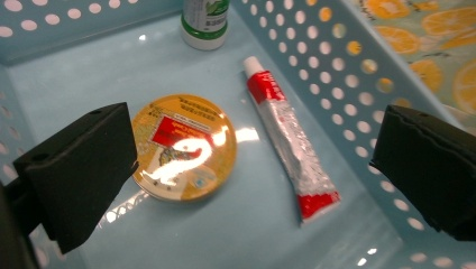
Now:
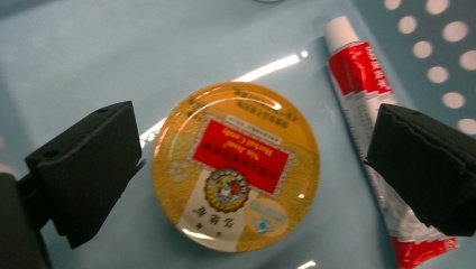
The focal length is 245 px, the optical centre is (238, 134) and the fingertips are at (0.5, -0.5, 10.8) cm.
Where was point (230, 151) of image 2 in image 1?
[176, 136]
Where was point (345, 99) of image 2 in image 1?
[259, 106]
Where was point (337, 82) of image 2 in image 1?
[253, 96]
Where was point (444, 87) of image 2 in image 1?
[319, 96]
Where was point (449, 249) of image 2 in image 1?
[335, 200]
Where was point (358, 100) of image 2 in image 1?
[265, 105]
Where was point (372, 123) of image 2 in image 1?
[275, 120]
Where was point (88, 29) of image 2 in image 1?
[82, 69]
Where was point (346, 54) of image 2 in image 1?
[255, 78]
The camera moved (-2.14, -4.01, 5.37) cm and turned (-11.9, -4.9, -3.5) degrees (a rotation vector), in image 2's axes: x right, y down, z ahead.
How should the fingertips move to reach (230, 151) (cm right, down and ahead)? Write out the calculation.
Match in image 1: (176, 136)
Lens distortion: small
Corrected for the turn = (176, 136) rotated by (11.9, 4.9, 3.5) degrees = (198, 82)
Disparity in y = 82 - 151 = -69 px
Pixels from centre = 82 - 134 = -52 px
Depth = (focal length * move down - pixels from centre * move ahead) / disparity = (245 * (-4.01) - (-52) * 5.37) / (-69) = (-982.45 - (-279.24)) / (-69) = -703.21 / (-69) = 10.2 cm
Right of the camera = (x - centre x) * depth / focal length = (230 - 238) * 10.2 / 245 = -0.3 cm
Down from the camera = (y - centre y) * depth / focal length = (151 - 134) * 10.2 / 245 = 0.7 cm
From the fingertips = (right, down, depth) - fingertips = (-0.3, 0.7, 10.2) - (0.5, -0.5, 10.8) = (-0.8, 1.2, -0.6) cm
Between the fingers? yes
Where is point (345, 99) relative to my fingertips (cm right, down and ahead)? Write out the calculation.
Match in image 1: (259, 106)
Lens distortion: small
Corrected for the turn = (259, 106) rotated by (11.9, 4.9, 3.5) degrees = (285, 54)
Disparity in x = 285 - 345 = -60 px
Pixels from centre = 285 - 238 = 47 px
Depth = (focal length * move right - pixels from centre * move ahead) / disparity = (245 * (-2.14) - 47 * 5.37) / (-60) = (-524.3 - 252.39) / (-60) = -776.69 / (-60) = 12.9 cm
Right of the camera = (x - centre x) * depth / focal length = (345 - 238) * 12.9 / 245 = 5.6 cm
Down from the camera = (y - centre y) * depth / focal length = (99 - 134) * 12.9 / 245 = -1.8 cm
From the fingertips = (right, down, depth) - fingertips = (5.6, -1.8, 12.9) - (0.5, -0.5, 10.8) = (5.1, -1.3, 2.1) cm
Between the fingers? no
